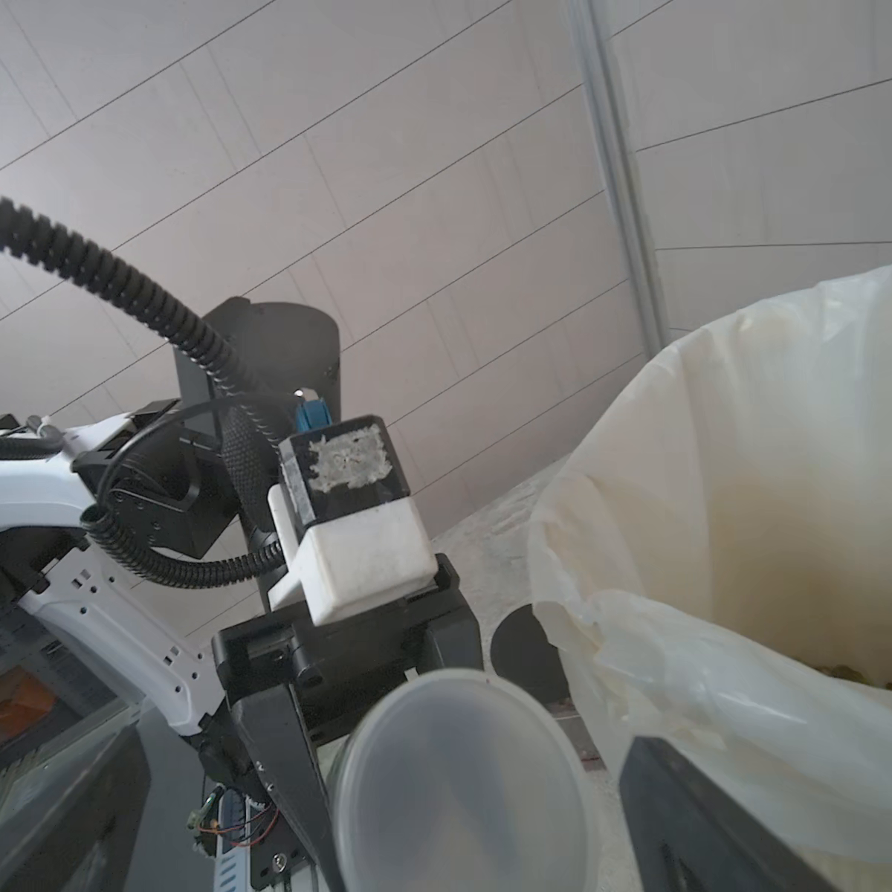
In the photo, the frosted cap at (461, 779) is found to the right of the gripper.
